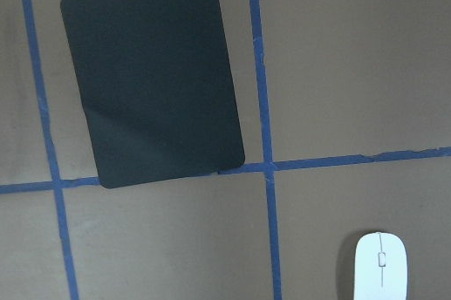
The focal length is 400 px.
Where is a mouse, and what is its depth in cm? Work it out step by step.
Location: (379, 262)
Opposite edges: (354, 279), (406, 279)
Size in pixels = 406 − 354 = 52 px
Physical size ≈ 5.9 cm
Depth = focal length × physical size ÷ size in pixels = 400 × 5.9 ÷ 52 = 45.4 cm
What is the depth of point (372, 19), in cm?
42.2
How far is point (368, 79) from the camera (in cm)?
43.3
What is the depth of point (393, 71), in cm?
43.1
